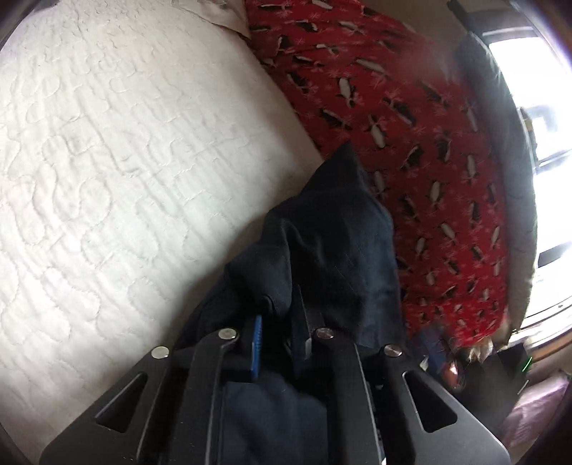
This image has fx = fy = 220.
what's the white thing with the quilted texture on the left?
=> it looks like a mattress or a quilted bed cover.
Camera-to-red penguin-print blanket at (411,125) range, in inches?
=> 9.7
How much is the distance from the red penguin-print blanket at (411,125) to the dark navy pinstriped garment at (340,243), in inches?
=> 9.7
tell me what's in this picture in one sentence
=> a black gripper is at a piece of dark navy fabric on a white quilted surface, with a red patterned cloth behind it.
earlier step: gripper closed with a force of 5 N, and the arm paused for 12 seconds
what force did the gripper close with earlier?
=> it closed with a force of 5 N.
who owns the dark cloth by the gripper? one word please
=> unknown
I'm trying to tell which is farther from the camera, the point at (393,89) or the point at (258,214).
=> point at (393,89)
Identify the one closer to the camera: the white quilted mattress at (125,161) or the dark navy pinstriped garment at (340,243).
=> white quilted mattress
